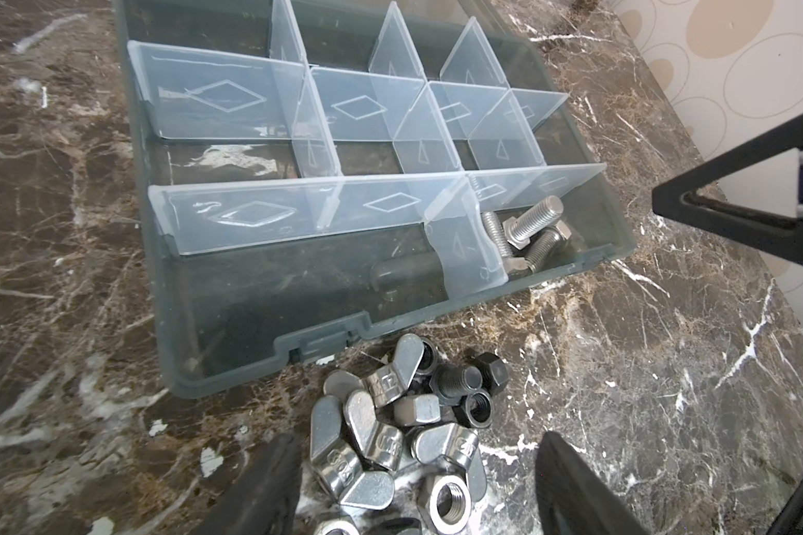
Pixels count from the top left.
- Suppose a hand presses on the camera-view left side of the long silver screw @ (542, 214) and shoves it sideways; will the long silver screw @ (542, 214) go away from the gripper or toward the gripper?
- Away from the gripper
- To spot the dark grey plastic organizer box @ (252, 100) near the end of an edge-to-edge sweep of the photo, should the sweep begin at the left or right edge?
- Right
